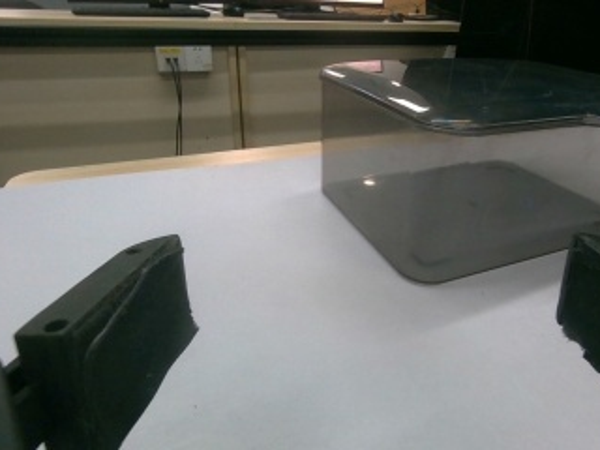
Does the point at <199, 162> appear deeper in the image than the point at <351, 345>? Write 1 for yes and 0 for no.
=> 1
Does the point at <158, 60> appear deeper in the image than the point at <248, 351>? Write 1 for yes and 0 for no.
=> 1
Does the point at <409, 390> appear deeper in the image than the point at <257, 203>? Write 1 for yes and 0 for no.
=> 0
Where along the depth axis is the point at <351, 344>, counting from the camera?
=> It's 20.6 centimetres away.
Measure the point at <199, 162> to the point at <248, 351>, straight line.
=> I'd say 32.3 centimetres.
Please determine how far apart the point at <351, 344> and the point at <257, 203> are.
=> roughly 16.6 centimetres
